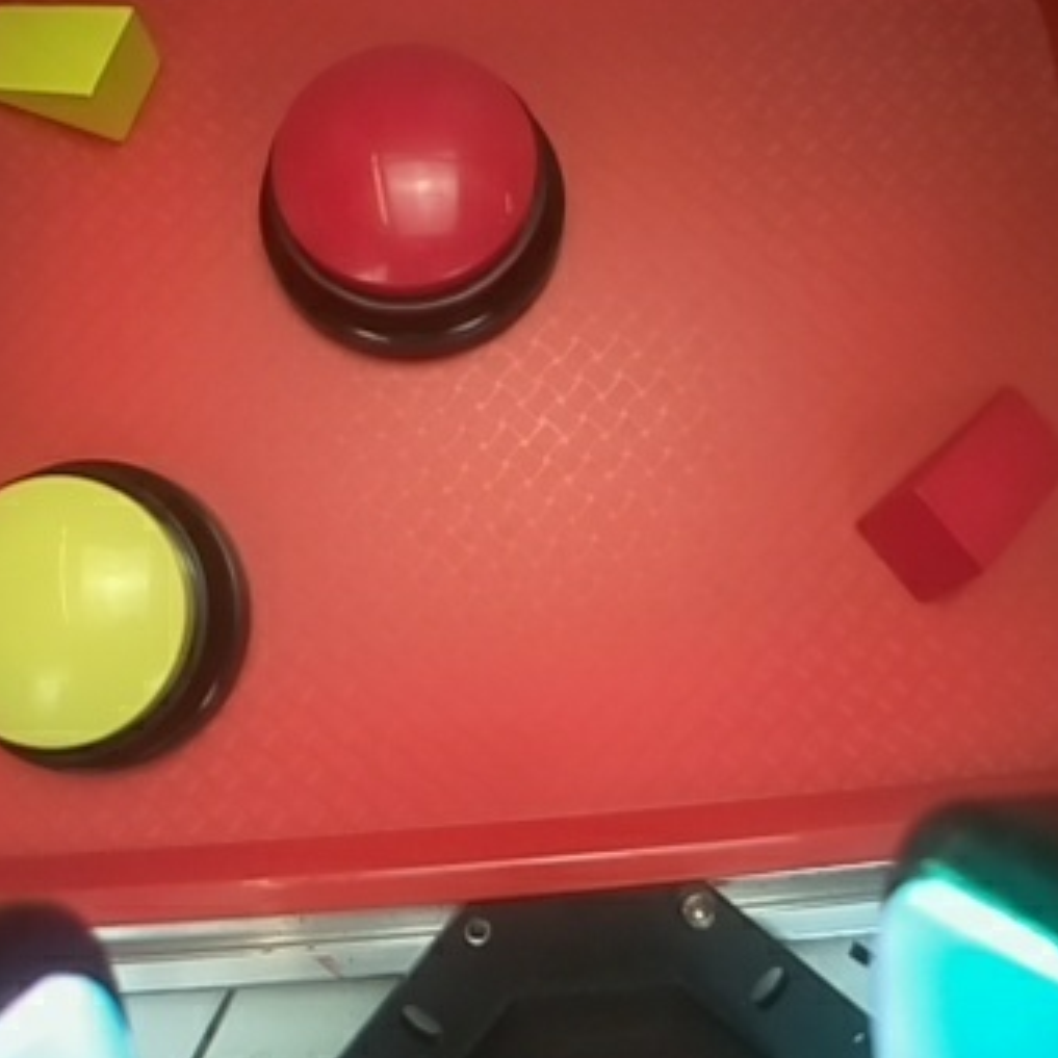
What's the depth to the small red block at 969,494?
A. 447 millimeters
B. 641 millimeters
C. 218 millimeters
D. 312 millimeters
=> D. 312 millimeters
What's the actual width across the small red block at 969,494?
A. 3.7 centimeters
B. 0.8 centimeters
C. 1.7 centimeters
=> A. 3.7 centimeters
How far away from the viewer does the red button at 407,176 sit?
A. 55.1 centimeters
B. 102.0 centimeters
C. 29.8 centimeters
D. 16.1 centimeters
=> C. 29.8 centimeters
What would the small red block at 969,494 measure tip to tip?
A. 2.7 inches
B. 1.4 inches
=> A. 2.7 inches
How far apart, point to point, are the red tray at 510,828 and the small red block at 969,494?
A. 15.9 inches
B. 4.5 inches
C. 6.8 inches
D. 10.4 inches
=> C. 6.8 inches
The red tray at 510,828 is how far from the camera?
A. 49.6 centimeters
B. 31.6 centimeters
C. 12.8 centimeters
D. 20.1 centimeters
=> B. 31.6 centimeters
